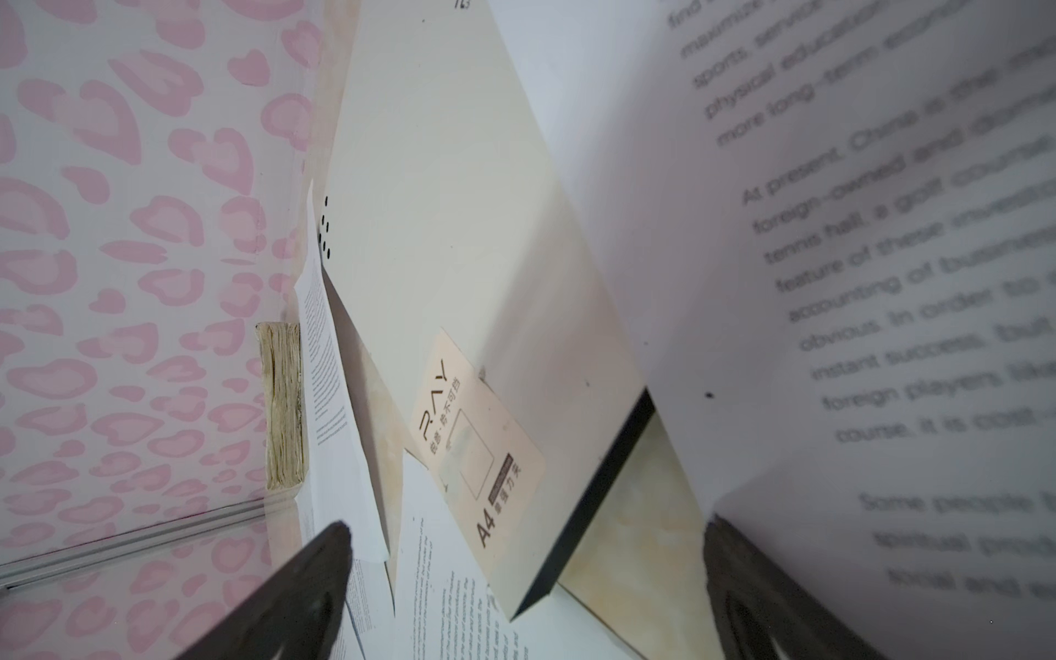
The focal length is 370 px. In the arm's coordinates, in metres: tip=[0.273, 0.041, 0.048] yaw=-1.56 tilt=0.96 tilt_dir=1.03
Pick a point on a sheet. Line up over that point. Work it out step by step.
Sheet: at (452, 624)
Where the gripper would land: (583, 511)
Error right in the image ~ -0.100 m
Error up in the image ~ -0.098 m
Image right, in the arm's axes = (cos(yaw), sin(yaw)) = (cos(-1.56), sin(-1.56)) = (0.011, -1.000)
Image up, in the arm's axes = (-sin(yaw), cos(yaw)) = (1.000, 0.011)
Move = error right * image right + error up * image up = -0.100 * (0.011, -1.000) + (-0.098) * (1.000, 0.011) = (-0.099, 0.099) m
Target = tip + move = (0.273, 0.041) + (-0.099, 0.099) = (0.174, 0.140) m
Distance to move = sqrt((-0.099)**2 + 0.099**2) = 0.140 m
Lined up before moving (within 0.02 m)? 0.140 >= 0.02, so no
